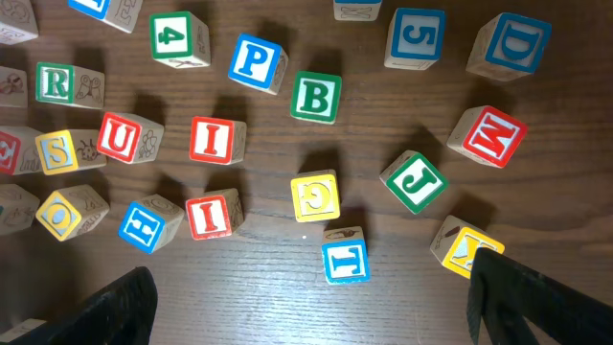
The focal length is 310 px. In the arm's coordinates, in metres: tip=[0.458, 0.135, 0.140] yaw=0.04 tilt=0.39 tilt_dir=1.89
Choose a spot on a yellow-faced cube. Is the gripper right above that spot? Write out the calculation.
Yellow-faced cube: pixel (313, 185)
Spot straight below the gripper: (323, 213)
Gap right in the image ≈ -0.007 m
Gap up in the image ≈ 0.018 m
Image right, in the arm's axes = (cos(yaw), sin(yaw)) = (cos(0.04), sin(0.04)) = (0.999, 0.040)
Image up, in the arm's axes = (-sin(yaw), cos(yaw)) = (-0.040, 0.999)
Move = gap right × image right + gap up × image up = -0.007 × (0.999, 0.040) + 0.018 × (-0.040, 0.999) = (-0.008, 0.018) m
New position = tip + move = (0.458, 0.135) + (-0.008, 0.018) = (0.450, 0.153) m
Distance to move = √((-0.008)² + 0.018²) = 0.01970 m
Lined up (within 0.02 m)? 0.01970 < 0.02, so yes
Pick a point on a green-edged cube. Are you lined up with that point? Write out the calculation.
Green-edged cube: pixel (316, 97)
Spot straight below the gripper: (323, 213)
Gap right in the image ≈ -0.005 m
Gap up in the image ≈ 0.076 m
Image right, in the arm's axes = (cos(yaw), sin(yaw)) = (cos(0.04), sin(0.04)) = (0.999, 0.040)
Image up, in the arm's axes = (-sin(yaw), cos(yaw)) = (-0.040, 0.999)
Move = gap right × image right + gap up × image up = -0.005 × (0.999, 0.040) + 0.076 × (-0.040, 0.999) = (-0.008, 0.076) m
New position = tip + move = (0.458, 0.135) + (-0.008, 0.076) = (0.450, 0.211) m
Distance to move = √((-0.008)² + 0.076²) = 0.076 m
Lined up (within 0.02 m)? 0.076 ≥ 0.02, so no
